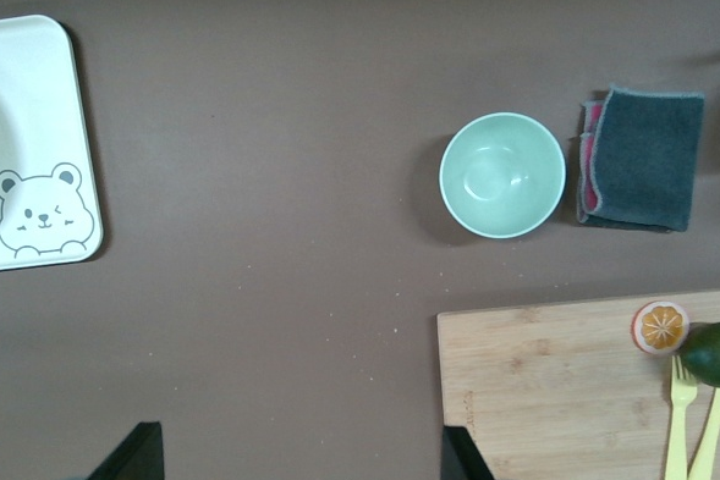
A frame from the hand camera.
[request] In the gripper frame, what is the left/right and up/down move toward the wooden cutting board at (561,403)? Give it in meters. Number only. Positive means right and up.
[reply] [0.260, -0.134]
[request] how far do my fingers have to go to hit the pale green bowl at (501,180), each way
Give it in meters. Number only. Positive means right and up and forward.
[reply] [0.186, 0.109, 0.345]
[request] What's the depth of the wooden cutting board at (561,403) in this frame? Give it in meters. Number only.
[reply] 0.518
